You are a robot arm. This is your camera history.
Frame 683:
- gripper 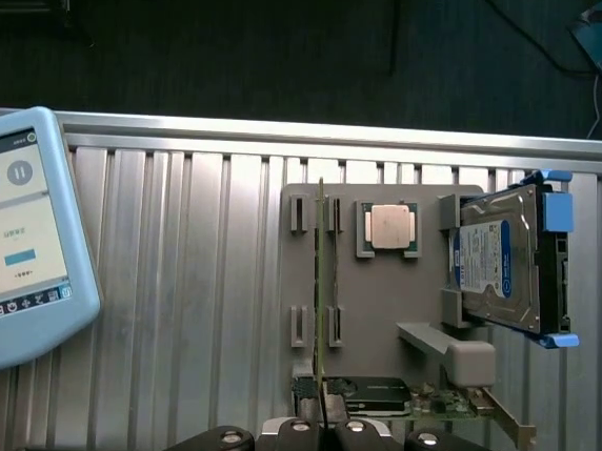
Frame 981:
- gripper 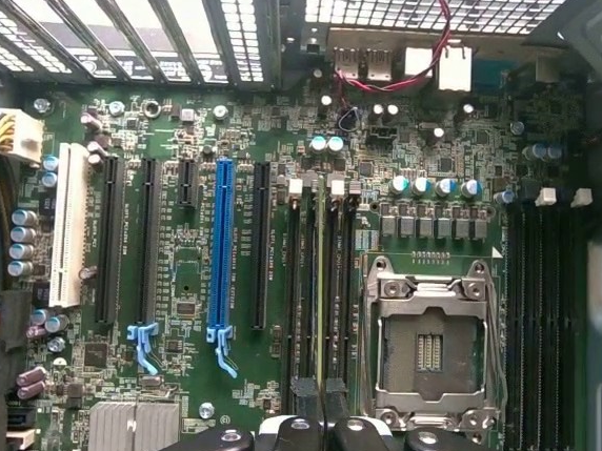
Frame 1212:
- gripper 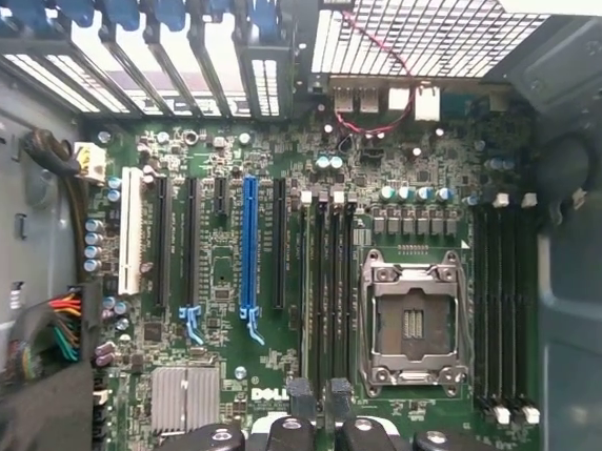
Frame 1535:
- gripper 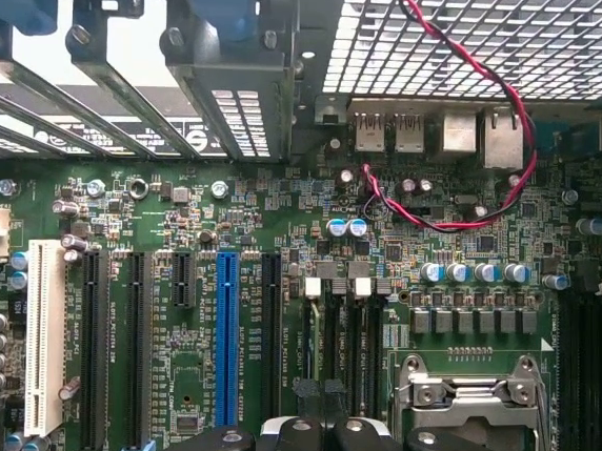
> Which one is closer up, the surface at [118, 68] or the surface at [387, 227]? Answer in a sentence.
When the surface at [118, 68] and the surface at [387, 227] are compared by distance to the camera, the closer is the surface at [118, 68].
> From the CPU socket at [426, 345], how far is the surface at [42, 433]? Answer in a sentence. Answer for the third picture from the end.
The distance of the CPU socket at [426, 345] from the surface at [42, 433] is about 21.4 cm.
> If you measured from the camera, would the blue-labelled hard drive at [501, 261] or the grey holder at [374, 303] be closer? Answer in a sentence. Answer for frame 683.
Of the blue-labelled hard drive at [501, 261] and the grey holder at [374, 303], the camera is closer to the blue-labelled hard drive.
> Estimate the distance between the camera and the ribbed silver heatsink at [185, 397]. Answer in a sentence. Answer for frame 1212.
The depth at the ribbed silver heatsink at [185, 397] is 27.8 cm.
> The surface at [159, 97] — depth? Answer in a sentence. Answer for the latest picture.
Along the camera's viewing axis, the surface at [159, 97] is 11.7 cm out.
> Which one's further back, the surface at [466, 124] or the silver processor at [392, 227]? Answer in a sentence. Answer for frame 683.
Of the surface at [466, 124] and the silver processor at [392, 227], the more remote from the camera is the surface at [466, 124].
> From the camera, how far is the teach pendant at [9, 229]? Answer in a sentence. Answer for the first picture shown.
The teach pendant at [9, 229] sits 37.7 cm from the camera.
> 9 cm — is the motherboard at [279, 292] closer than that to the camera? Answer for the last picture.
No
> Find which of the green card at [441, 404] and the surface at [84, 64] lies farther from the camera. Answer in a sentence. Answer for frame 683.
Between the green card at [441, 404] and the surface at [84, 64], the greater distance from the camera belongs to the surface at [84, 64].
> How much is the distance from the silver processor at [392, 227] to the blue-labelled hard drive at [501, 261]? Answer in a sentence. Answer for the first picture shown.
The direct distance between the silver processor at [392, 227] and the blue-labelled hard drive at [501, 261] works out to 11.4 cm.
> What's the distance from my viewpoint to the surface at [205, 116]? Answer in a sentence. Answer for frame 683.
From where the picture was taken, the surface at [205, 116] is about 126.8 cm away.
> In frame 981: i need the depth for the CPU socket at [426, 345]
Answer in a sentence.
Measured from the camera, the CPU socket at [426, 345] is 22.8 cm away.
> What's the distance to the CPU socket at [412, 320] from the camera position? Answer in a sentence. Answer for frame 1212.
The depth at the CPU socket at [412, 320] is 29.2 cm.
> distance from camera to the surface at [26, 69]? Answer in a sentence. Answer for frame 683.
The surface at [26, 69] sits 124.9 cm from the camera.
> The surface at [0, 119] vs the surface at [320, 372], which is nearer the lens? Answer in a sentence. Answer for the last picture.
Comparing the surface at [0, 119] and the surface at [320, 372], the smaller distance from the camera belongs to the surface at [0, 119].
